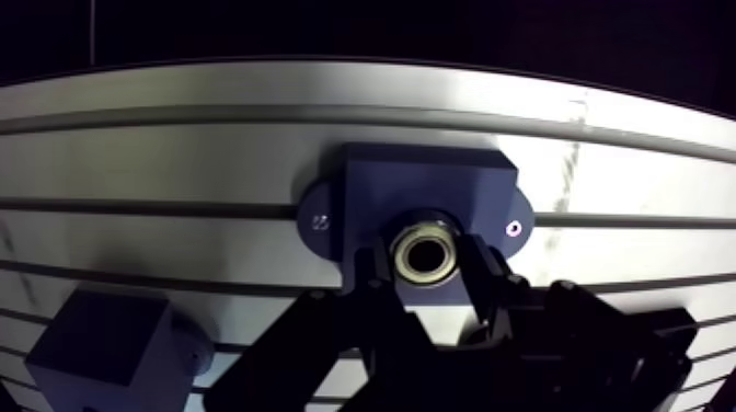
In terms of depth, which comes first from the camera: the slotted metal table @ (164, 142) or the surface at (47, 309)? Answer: slotted metal table @ (164, 142)
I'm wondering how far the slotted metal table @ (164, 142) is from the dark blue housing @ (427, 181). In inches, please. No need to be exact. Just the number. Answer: 5
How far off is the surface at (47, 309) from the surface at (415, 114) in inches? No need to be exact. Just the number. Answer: 11
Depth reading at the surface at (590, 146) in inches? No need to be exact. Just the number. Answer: 7
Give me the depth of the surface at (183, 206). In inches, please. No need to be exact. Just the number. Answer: 8
